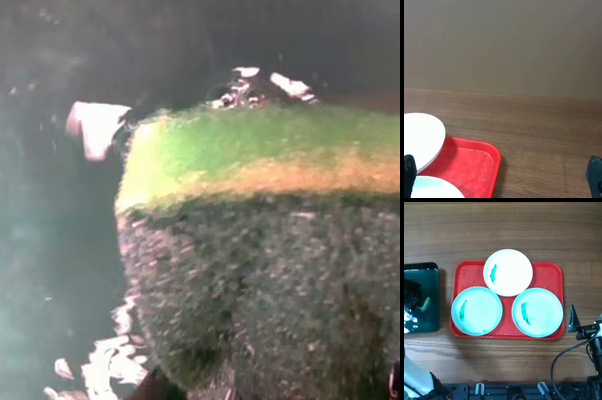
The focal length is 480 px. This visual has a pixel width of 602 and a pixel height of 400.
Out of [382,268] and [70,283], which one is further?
[70,283]

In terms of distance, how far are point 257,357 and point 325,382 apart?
1.1cm

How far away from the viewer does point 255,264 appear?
6.5 centimetres

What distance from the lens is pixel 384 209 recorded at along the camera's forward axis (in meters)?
0.058

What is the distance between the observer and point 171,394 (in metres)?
0.072

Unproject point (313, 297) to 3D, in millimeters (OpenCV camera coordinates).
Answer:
(16, 13, 65)

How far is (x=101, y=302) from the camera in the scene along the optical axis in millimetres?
94

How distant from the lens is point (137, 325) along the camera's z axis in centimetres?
9.6

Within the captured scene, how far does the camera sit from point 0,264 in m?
0.092

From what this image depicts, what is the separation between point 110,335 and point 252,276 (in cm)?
4.2

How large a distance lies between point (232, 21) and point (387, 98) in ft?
0.090

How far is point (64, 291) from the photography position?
93mm

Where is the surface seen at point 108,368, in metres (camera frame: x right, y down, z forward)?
(-0.017, 0.033, 0.101)

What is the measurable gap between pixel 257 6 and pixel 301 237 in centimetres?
3.5

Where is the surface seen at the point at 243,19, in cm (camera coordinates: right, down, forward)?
(0.7, -2.7, 7.1)

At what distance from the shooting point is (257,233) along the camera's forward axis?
6.2 centimetres

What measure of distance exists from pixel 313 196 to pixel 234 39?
29 millimetres

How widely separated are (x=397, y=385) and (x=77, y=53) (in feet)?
0.231

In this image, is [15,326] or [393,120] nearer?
[393,120]

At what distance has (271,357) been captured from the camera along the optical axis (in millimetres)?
71
